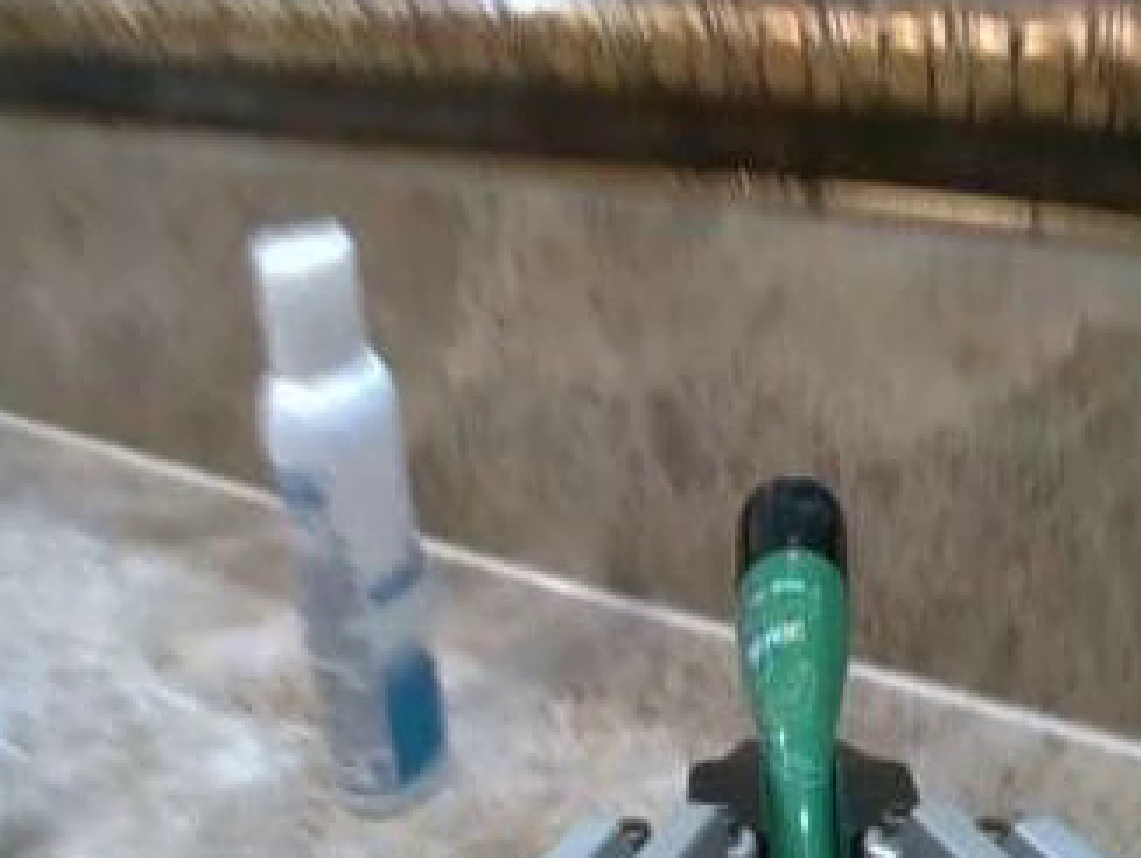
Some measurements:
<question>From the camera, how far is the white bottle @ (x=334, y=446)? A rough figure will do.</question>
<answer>Roughly 0.33m.</answer>
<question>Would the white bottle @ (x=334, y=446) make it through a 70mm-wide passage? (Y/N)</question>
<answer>Y.</answer>
